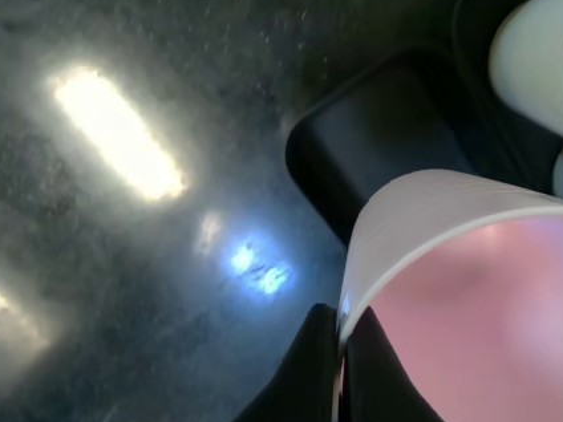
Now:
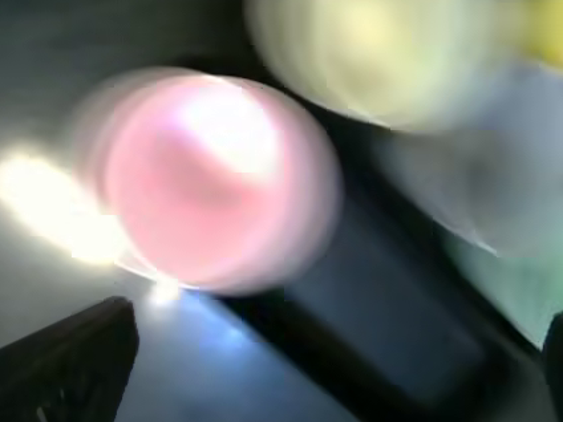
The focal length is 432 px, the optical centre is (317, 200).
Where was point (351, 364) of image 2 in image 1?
hidden
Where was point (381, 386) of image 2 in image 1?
hidden
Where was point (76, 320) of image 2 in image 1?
on the gripper
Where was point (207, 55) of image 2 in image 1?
[430, 51]
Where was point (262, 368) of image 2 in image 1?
hidden
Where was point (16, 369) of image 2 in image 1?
on the gripper
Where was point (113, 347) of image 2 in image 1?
on the gripper
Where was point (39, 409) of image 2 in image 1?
on the gripper
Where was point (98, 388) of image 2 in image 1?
on the gripper
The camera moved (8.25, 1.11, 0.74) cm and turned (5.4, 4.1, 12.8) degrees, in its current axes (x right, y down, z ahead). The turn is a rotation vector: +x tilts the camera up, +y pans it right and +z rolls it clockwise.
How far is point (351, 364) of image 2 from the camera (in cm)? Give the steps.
In image 1: hidden, so can't triangulate
Depth ≈ 26.9 cm
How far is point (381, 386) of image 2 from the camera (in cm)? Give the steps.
In image 1: hidden, so can't triangulate
Depth ≈ 27.6 cm
